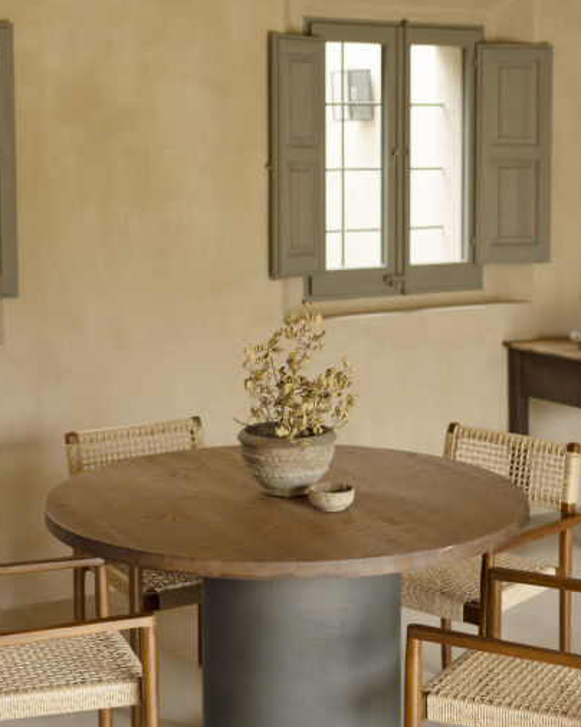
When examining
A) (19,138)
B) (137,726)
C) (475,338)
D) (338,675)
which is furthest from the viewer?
(475,338)

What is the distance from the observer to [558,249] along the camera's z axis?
6.76 m

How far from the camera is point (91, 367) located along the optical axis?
18.2 feet

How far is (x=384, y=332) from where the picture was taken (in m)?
6.20

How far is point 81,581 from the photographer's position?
4.12 m

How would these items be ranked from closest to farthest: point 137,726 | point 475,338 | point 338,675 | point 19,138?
point 338,675 → point 137,726 → point 19,138 → point 475,338

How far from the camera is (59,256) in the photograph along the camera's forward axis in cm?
543

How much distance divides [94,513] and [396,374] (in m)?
2.87

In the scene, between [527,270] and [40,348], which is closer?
[40,348]

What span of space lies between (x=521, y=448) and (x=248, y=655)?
51.8 inches

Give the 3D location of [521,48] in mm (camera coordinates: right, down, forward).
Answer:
(1087, -1487, 6477)

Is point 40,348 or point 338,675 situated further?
point 40,348

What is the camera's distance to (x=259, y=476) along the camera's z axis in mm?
3724

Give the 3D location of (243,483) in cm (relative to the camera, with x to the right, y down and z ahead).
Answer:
(-13, 34, 393)

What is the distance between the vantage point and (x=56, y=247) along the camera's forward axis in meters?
5.42

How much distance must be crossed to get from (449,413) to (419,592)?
2.43 meters

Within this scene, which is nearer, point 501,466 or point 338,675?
point 338,675

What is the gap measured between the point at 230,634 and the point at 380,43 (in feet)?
11.5

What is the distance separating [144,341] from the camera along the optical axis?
5637 millimetres

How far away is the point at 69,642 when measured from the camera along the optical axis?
3.63 meters

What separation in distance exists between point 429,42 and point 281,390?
3.15 meters

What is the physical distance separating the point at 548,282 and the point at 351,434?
4.42ft

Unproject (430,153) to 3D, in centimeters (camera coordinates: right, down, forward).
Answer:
(66, -100, 652)
